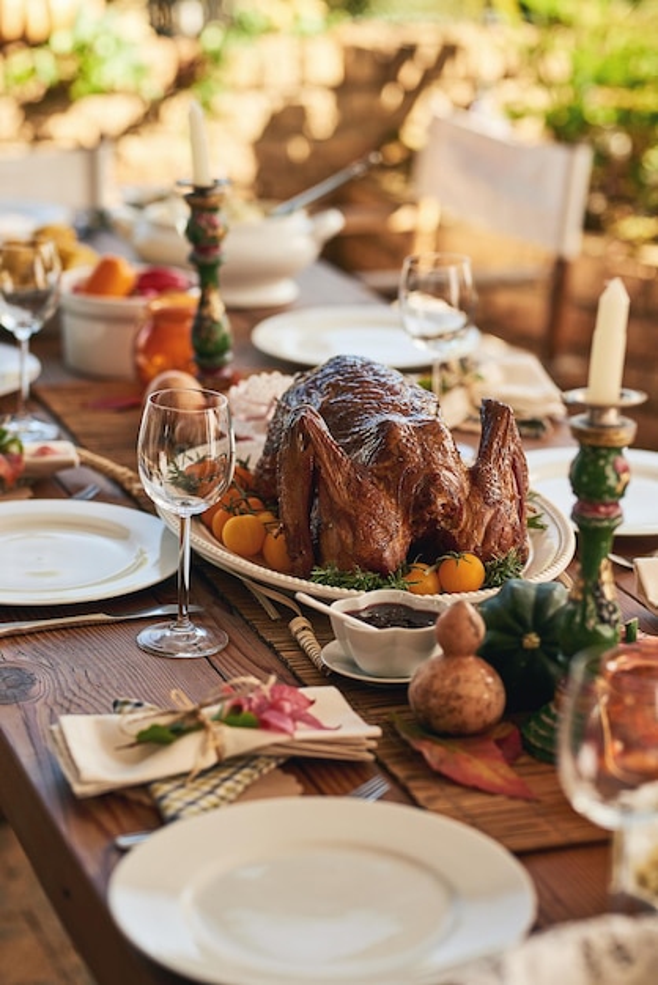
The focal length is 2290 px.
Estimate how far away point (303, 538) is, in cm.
185.8
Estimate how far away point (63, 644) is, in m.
1.807
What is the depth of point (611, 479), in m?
1.578
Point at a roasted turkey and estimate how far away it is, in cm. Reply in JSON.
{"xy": [386, 472], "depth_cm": 183.9}
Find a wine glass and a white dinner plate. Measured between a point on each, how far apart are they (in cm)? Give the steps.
Wine glass: at (184, 493), depth ~ 174.8 cm
White dinner plate: at (320, 894), depth ~ 143.6 cm
Offset in the image plane ~ 27.2 cm
Depth offset = 174.8 - 143.6 = 31.2 cm
Total distance = sqrt(offset in the image plane**2 + depth offset**2) = sqrt(27.2**2 + 31.2**2) = 41.4 cm
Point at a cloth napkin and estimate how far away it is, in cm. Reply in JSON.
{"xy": [192, 752], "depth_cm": 157.4}
